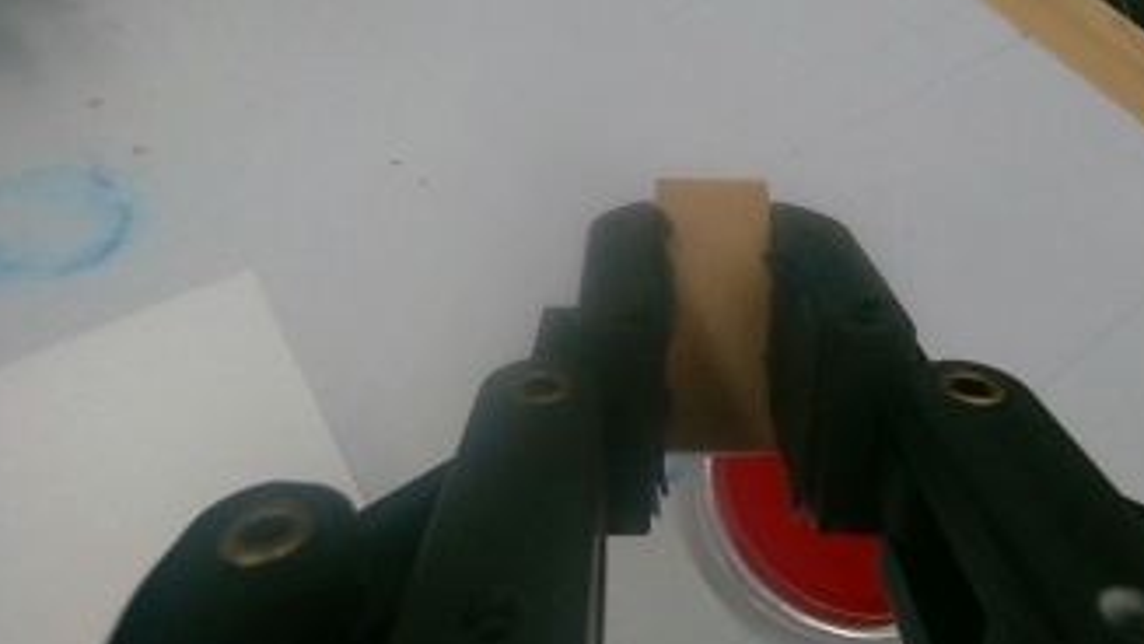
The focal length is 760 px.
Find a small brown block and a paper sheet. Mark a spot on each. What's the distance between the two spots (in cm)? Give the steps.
Small brown block: pixel (715, 208), depth ~ 10.5 cm
Paper sheet: pixel (75, 449), depth ~ 20.0 cm
Offset in the image plane ~ 17.2 cm
Depth offset = 20.0 - 10.5 = 9.5 cm
Straight-line distance = sqrt(offset in the image plane**2 + depth offset**2) = sqrt(17.2**2 + 9.5**2) = 19.6 cm
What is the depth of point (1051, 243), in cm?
28.8
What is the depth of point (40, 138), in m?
0.254
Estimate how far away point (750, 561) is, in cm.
19.5
